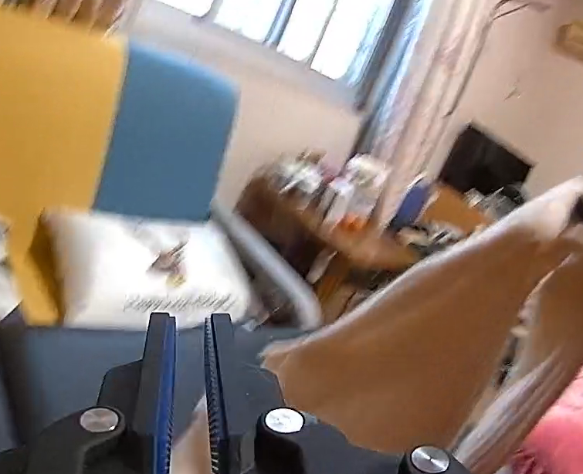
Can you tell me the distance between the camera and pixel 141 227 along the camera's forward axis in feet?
3.623

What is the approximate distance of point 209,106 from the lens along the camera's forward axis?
49.31 inches

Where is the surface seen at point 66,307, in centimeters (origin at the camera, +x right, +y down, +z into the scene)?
(-45.4, 15.2, 89.1)

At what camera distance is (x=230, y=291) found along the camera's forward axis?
117.1 centimetres

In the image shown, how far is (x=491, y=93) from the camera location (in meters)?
2.568

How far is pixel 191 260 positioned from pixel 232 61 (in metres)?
0.753

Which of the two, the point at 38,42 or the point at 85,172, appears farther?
the point at 85,172

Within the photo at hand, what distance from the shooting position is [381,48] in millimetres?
1986

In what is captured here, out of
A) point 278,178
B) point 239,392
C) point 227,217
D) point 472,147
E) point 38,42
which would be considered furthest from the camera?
point 472,147

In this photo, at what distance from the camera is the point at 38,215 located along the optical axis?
39.49 inches

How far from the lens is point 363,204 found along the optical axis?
1798mm

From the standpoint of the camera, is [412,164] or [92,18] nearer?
[92,18]

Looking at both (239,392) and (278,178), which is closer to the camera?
(239,392)

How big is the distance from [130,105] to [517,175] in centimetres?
248.8

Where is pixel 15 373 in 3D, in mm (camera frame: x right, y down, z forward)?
(-332, 178, 504)

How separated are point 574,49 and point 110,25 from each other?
3150mm

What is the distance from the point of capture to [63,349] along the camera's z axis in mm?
586

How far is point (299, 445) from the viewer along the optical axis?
78 millimetres

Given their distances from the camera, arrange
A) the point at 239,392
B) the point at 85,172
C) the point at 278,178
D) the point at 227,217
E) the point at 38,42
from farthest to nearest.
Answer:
the point at 278,178, the point at 227,217, the point at 85,172, the point at 38,42, the point at 239,392

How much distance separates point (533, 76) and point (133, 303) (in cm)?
306.3

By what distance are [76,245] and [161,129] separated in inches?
15.03

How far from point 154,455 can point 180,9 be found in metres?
1.532

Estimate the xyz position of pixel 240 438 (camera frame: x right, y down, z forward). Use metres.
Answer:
(-0.008, 0.038, 0.083)
